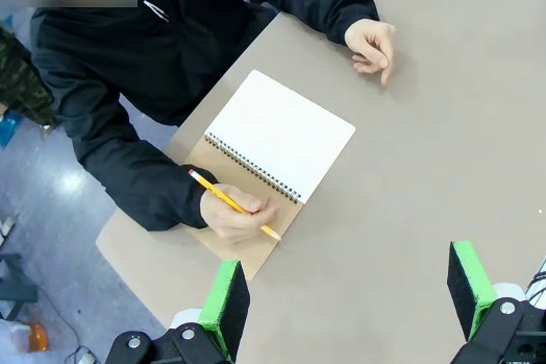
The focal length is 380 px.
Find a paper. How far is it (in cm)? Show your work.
Position in the image: (278, 129)
Endpoints: (256, 166), (304, 98)
Size in pixels = √((304 - 256)² + (166 - 98)²) = 83 px
True size ≈ 13.2 cm
Depth = focal length · true size / size in pixels = 380 · 13.2 / 83 = 60.4 cm
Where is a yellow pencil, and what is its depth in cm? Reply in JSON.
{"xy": [195, 174], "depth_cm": 52.7}
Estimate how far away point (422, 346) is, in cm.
46.0
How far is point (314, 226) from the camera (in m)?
0.54
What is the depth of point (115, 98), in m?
0.60
